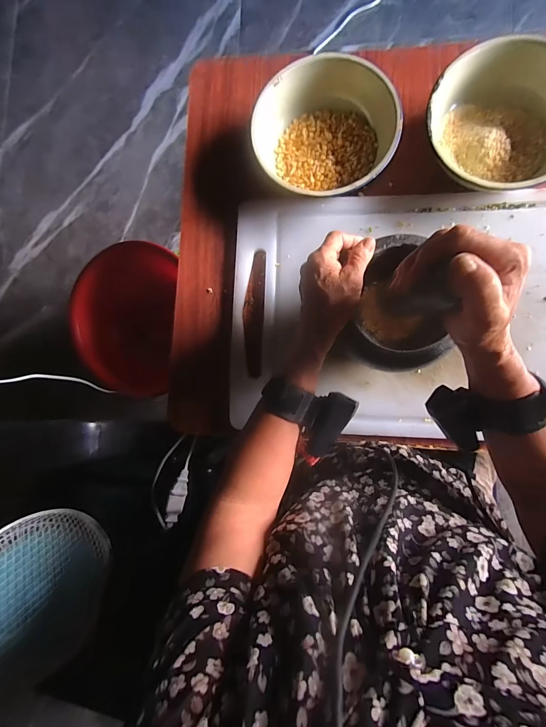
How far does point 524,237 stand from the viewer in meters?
0.427

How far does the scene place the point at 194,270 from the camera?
481 millimetres

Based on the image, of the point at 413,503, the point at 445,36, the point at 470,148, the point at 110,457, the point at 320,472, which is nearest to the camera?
the point at 413,503

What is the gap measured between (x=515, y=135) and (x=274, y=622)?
0.621 meters

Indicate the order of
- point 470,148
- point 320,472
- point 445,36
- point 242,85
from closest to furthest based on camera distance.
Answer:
point 320,472, point 470,148, point 242,85, point 445,36

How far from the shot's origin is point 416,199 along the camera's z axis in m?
0.460

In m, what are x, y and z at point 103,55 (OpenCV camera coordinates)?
(-0.508, -0.925, 0.983)

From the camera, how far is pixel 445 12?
3.004 feet

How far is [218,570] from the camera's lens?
259mm

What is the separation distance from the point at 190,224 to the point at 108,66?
915mm

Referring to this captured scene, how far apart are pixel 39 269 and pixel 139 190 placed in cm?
36.4

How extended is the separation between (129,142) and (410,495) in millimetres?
1165

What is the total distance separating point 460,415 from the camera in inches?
12.42

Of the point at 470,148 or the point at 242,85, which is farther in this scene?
the point at 242,85

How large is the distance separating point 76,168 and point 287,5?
0.793m

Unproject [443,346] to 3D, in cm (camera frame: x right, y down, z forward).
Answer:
(17.3, -1.7, 33.3)

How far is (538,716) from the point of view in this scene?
0.491 ft

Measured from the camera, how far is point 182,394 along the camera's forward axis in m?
0.452

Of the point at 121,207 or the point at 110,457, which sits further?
the point at 121,207

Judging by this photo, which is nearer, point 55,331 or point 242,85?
point 242,85

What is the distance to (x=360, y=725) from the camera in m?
0.155

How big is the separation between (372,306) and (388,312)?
0.019 m

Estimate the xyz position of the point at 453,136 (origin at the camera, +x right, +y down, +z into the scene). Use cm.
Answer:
(25.0, -31.4, 45.4)
